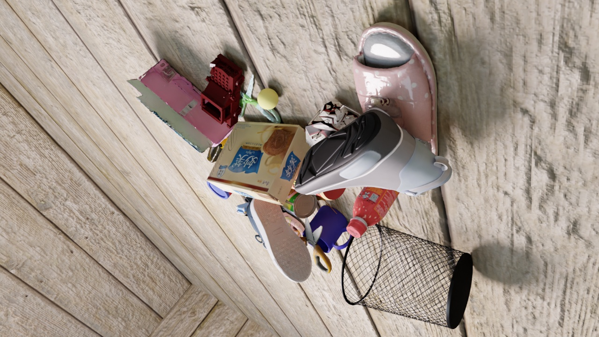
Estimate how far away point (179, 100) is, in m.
0.926
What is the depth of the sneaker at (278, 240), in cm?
101.3
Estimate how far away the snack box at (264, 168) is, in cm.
88.9
